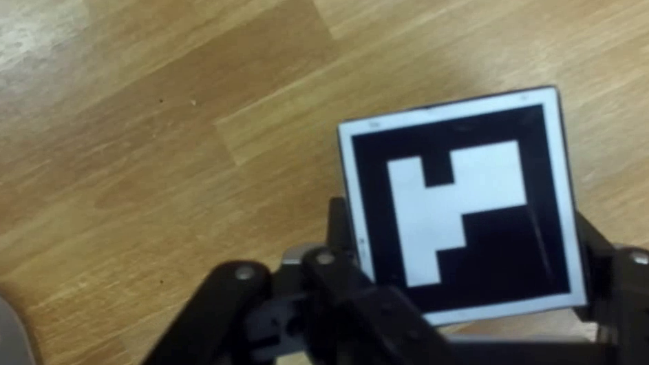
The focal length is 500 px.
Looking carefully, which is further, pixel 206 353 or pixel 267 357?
pixel 267 357

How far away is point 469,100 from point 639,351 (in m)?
0.06

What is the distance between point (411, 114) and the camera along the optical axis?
11.9 centimetres

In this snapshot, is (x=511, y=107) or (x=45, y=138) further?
(x=45, y=138)

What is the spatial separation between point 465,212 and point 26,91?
164 millimetres

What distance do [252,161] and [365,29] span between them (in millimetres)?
62

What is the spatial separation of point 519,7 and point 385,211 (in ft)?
0.32

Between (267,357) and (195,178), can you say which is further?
(195,178)

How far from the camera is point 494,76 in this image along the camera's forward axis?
171 millimetres

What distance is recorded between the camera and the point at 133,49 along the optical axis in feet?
0.60

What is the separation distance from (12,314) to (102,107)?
8.2 cm

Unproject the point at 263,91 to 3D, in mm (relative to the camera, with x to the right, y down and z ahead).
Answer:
(-22, -33, 180)

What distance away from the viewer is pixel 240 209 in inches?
7.30

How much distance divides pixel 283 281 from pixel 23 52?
0.14 metres

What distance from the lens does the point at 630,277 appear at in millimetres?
108

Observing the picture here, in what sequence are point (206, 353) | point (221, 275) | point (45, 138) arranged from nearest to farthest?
1. point (206, 353)
2. point (221, 275)
3. point (45, 138)

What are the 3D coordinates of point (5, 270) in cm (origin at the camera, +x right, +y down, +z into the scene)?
(-11.8, 3.3, 19.8)

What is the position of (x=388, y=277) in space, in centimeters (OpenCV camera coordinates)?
(1.6, 2.3, 12.3)

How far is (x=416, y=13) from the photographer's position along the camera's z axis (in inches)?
6.77

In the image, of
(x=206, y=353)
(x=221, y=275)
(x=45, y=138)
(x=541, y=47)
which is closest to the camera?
(x=206, y=353)

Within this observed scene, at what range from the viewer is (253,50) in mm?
179

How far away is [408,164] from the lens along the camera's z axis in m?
0.12

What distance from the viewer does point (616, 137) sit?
0.553 ft
